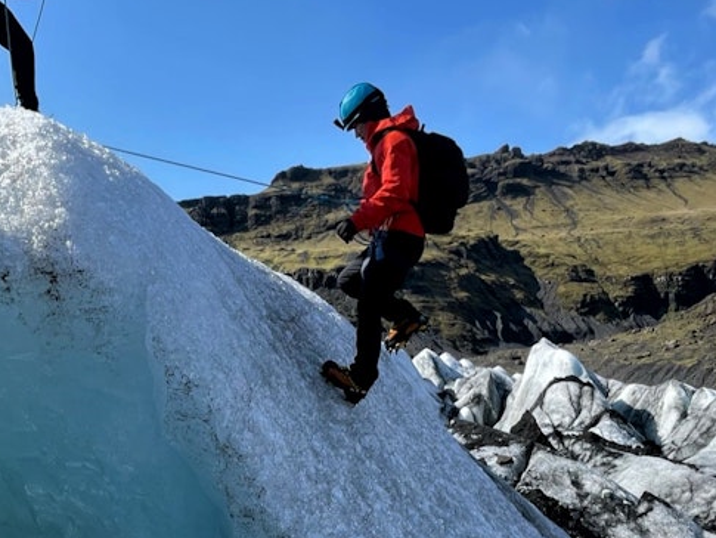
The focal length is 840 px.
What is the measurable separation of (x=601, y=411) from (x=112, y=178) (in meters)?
23.6

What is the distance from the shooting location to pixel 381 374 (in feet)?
24.1

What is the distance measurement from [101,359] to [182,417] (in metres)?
0.68

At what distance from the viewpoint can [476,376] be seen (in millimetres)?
39166

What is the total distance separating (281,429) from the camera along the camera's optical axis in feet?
17.7

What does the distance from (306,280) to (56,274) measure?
73891 millimetres

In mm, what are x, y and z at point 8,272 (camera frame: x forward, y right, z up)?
(4952, -2139, -18)

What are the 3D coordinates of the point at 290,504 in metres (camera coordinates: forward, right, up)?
(5.09, -0.43, -1.47)

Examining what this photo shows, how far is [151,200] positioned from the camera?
234 inches

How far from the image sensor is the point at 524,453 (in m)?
14.3

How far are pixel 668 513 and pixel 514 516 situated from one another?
4526mm

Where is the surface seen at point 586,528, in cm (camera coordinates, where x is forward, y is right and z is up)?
(1111, 292, -340)

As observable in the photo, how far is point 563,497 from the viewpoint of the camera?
12.3 meters

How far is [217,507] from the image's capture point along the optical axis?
5404 millimetres

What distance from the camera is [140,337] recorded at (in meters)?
5.14

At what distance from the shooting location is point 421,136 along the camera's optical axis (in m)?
6.62
